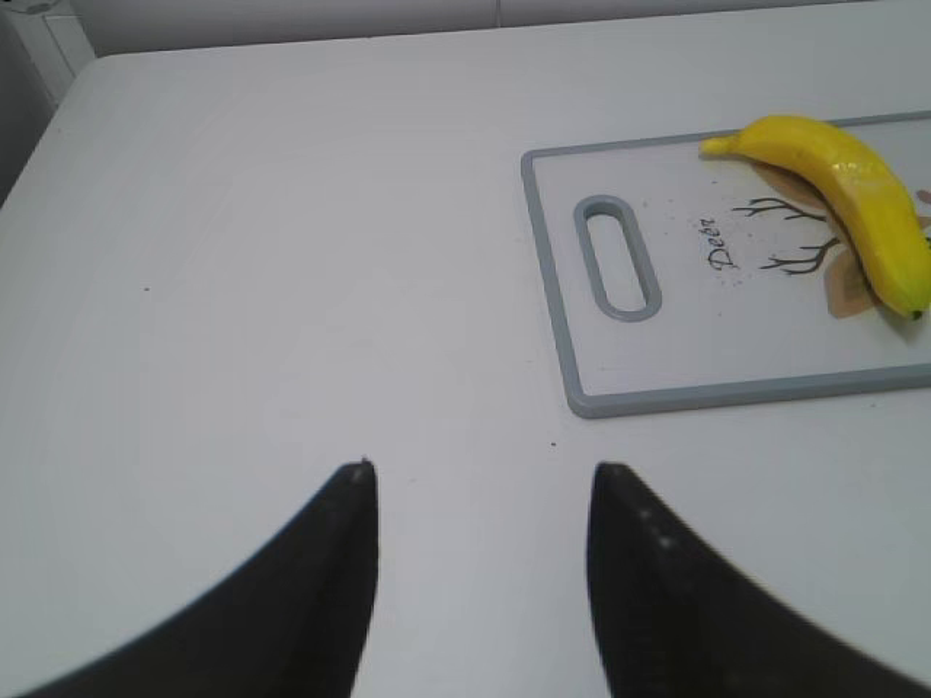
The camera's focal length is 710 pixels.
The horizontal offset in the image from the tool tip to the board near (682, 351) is 12 centimetres to the right.
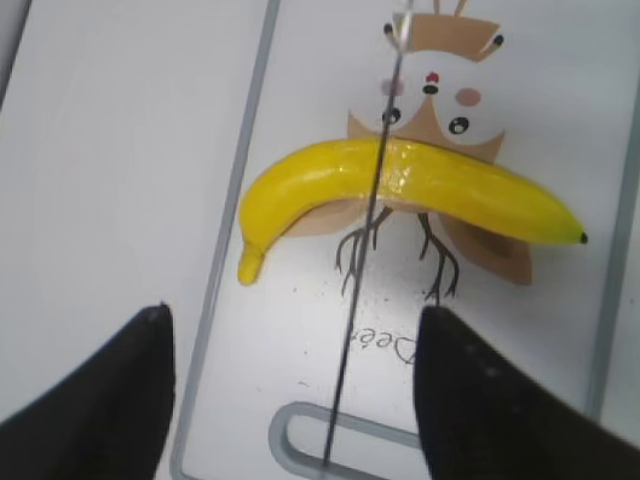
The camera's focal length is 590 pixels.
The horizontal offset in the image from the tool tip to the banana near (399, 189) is 6 centimetres to the right.
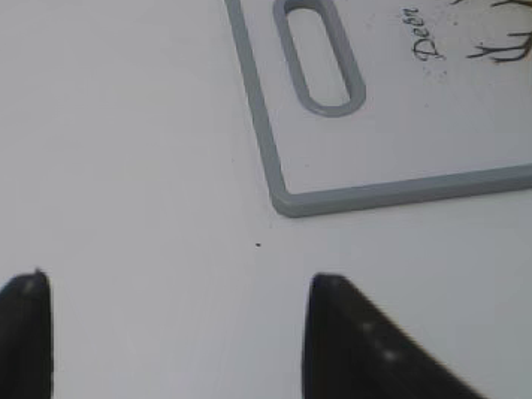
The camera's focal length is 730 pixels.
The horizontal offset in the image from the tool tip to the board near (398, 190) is 12 centimetres to the right.
